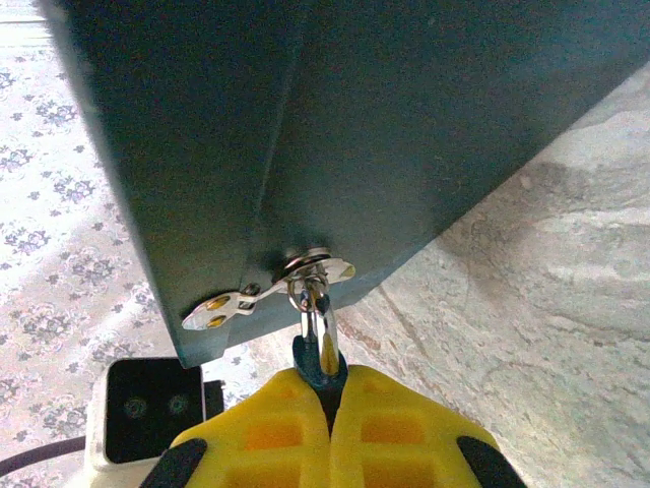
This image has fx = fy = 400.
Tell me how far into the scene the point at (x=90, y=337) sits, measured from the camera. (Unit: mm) Around 498 mm
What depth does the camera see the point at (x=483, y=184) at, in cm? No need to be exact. Around 9 cm
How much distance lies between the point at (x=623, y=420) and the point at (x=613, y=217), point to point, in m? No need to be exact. Around 0.04 m
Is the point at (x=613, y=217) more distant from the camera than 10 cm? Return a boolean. False
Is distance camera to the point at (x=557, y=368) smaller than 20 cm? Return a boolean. True
